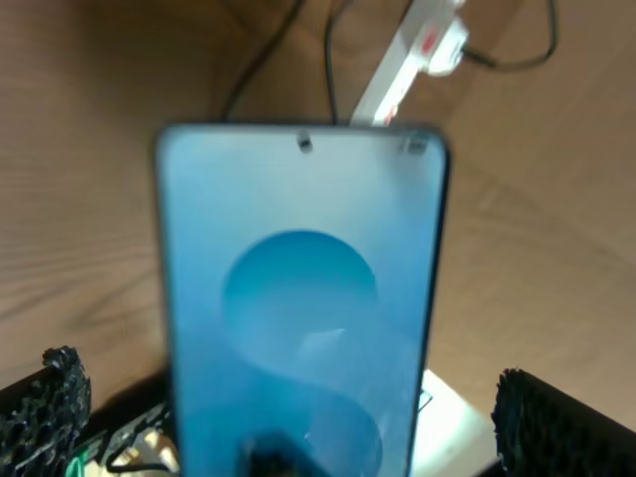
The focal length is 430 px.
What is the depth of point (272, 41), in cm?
29.2
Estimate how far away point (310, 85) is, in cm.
36.7
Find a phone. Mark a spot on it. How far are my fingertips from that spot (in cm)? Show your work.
Where the fingertips would meet: pixel (289, 391), depth ≈ 9.5 cm
Phone: pixel (300, 206), depth ≈ 10.2 cm
Forward = object depth − fingertip depth = 10.2 − 9.5 = 0.7 cm
Right of the fingertips ≈ 0.3 cm
Down from the fingertips ≈ -4.2 cm
Total distance = √(forward² + right² + down²) = √(0.7² + 0.3² + (-4.2)²) = 4.3 cm
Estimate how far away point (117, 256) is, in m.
0.307
